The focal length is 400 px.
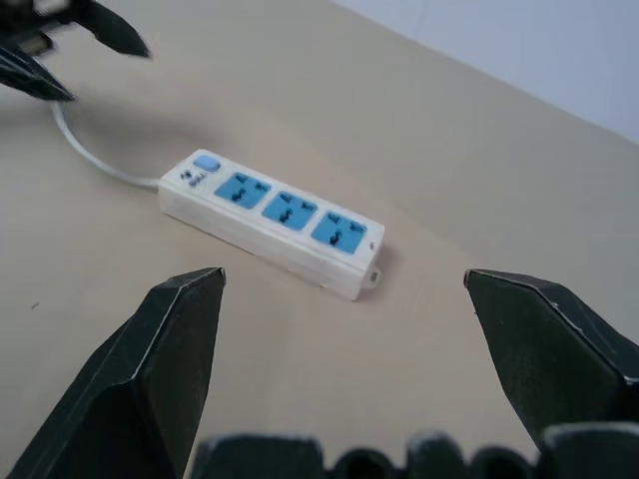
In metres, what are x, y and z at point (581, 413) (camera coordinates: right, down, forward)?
(0.044, 0.029, 0.064)

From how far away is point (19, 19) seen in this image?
273 millimetres

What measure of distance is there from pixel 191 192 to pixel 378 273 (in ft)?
0.511

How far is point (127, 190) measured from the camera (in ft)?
1.087

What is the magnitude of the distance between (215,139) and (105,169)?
0.108m

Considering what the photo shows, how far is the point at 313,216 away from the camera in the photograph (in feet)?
0.971

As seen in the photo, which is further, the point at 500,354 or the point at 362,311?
the point at 362,311

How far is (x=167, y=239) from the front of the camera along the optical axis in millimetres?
303

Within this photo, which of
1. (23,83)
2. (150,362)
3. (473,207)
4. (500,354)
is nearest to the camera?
(150,362)

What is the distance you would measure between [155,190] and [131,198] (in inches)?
0.82

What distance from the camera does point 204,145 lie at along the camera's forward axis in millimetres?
387

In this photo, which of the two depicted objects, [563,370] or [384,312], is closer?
[563,370]

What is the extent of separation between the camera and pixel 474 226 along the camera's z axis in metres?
0.376

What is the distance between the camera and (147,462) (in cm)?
6.3

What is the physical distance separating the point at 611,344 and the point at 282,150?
0.369 meters

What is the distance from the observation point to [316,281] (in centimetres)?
29.3

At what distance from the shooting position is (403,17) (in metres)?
0.649

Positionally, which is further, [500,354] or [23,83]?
[23,83]

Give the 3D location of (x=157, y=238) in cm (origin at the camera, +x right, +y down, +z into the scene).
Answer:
(-12.1, 0.0, 30.2)

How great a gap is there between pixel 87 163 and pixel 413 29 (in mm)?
553

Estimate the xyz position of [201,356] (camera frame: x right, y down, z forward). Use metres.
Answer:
(-0.024, 0.025, 0.082)

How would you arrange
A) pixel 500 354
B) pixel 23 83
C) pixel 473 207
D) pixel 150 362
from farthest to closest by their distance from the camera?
pixel 473 207 → pixel 23 83 → pixel 500 354 → pixel 150 362
